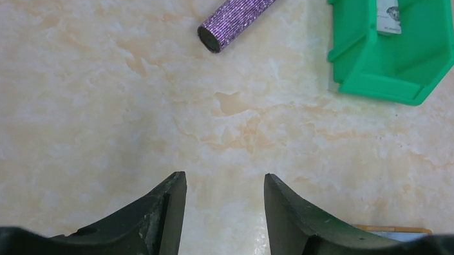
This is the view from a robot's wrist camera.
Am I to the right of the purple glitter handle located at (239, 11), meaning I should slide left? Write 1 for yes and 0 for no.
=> 0
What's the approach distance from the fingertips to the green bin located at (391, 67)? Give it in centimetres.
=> ~25.6 centimetres
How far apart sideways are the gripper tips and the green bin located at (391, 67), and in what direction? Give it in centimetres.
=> Right: 24.0 centimetres
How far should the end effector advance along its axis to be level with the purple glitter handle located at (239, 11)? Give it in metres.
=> ~0.236 metres
